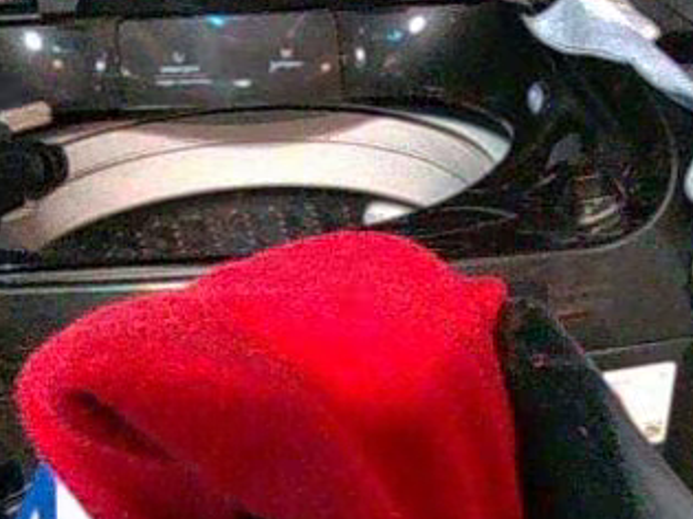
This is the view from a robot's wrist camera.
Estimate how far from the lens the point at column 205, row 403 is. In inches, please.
2.4 in or so.
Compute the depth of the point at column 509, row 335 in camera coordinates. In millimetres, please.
Roughly 82 mm.
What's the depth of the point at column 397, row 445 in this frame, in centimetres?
Estimated at 6.2 cm.
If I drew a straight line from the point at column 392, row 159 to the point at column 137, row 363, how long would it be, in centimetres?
approx 72.4 cm
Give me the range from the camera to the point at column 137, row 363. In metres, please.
Somewhere near 0.061 m.
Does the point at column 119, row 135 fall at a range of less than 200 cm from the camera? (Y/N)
Y
